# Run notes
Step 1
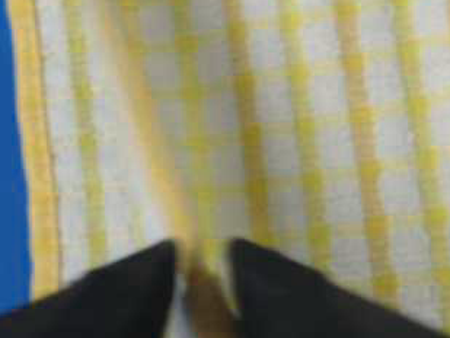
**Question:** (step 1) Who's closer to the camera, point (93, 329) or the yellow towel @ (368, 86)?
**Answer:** point (93, 329)

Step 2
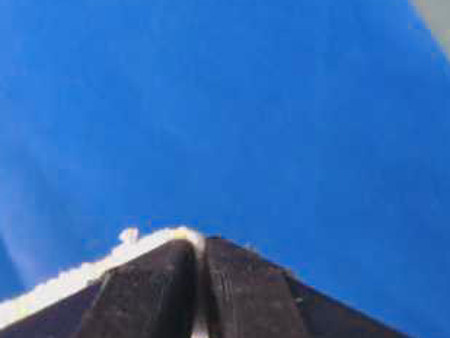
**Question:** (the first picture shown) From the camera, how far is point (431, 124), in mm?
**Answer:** 210 mm

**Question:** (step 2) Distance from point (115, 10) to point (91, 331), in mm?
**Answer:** 235 mm

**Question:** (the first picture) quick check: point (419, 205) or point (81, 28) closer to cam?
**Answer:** point (419, 205)

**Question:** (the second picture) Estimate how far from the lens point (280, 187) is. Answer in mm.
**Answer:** 294 mm

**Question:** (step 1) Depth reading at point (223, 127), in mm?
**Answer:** 221 mm

